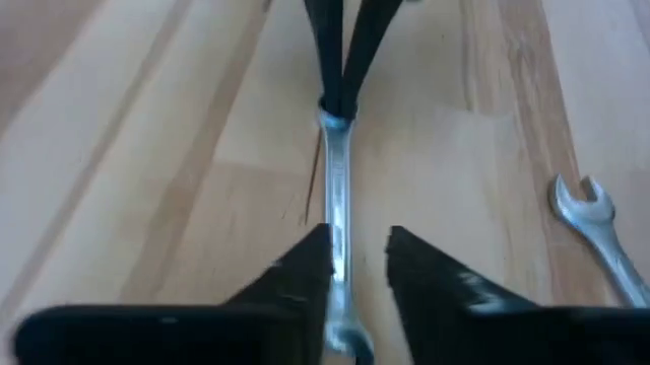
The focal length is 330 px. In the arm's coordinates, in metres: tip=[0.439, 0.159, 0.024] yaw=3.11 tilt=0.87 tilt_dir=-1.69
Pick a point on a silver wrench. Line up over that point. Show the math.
Silver wrench: at (348, 340)
Going straight down, the gripper lands at: (348, 261)
Gap right in the picture: about -0.001 m
Gap up in the picture: about -0.029 m
Picture right, in the arm's axes = (cos(yaw), sin(yaw)) = (cos(3.11), sin(3.11)) = (-1.000, 0.032)
Picture up, in the arm's axes = (-sin(yaw), cos(yaw)) = (-0.032, -1.000)
Move = gap right * picture right + gap up * picture up = -0.001 * (-1.000, 0.032) + (-0.029) * (-0.032, -1.000) = (0.002, 0.029) m
Target = tip + move = (0.439, 0.159) + (0.002, 0.029) = (0.441, 0.188) m
Distance to move = sqrt(0.002^2 + 0.029^2) = 0.029 m
Lined up to begin with (within 0.02 m)? 0.029 >= 0.02, so no
